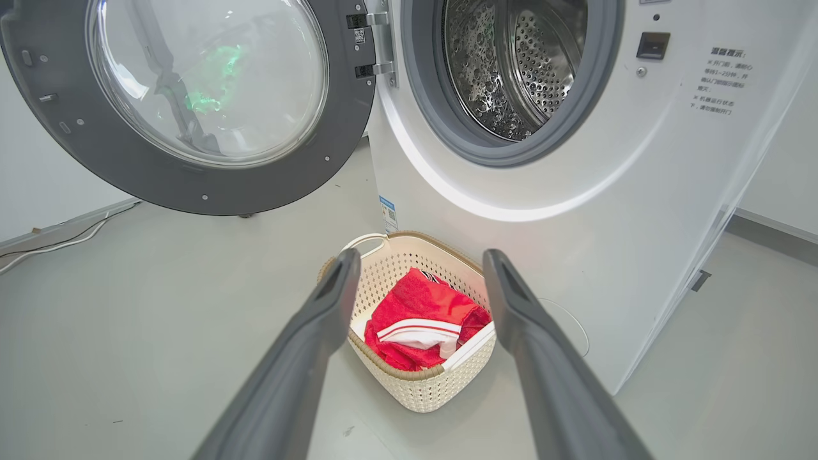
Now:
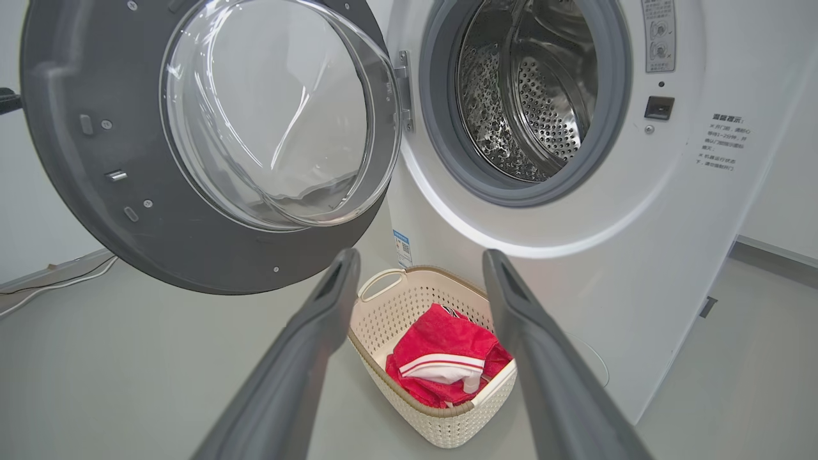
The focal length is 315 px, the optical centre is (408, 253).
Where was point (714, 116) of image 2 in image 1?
[713, 50]
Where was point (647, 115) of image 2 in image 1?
[639, 55]
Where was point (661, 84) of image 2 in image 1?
[656, 17]
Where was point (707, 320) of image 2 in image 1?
[699, 294]
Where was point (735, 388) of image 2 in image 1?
[722, 363]
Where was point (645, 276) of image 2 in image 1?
[630, 238]
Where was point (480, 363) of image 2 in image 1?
[457, 328]
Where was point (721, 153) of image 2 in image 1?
[718, 94]
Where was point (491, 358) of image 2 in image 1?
[469, 324]
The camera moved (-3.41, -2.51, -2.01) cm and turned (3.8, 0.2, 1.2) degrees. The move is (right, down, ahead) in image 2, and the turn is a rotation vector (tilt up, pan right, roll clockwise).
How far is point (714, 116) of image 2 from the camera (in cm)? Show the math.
In image 1: (713, 50)
Lens distortion: too large to triangulate
Depth ≈ 25.1 cm
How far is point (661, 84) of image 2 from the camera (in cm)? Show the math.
In image 1: (656, 17)
Lens distortion: too large to triangulate
Depth ≈ 28.1 cm
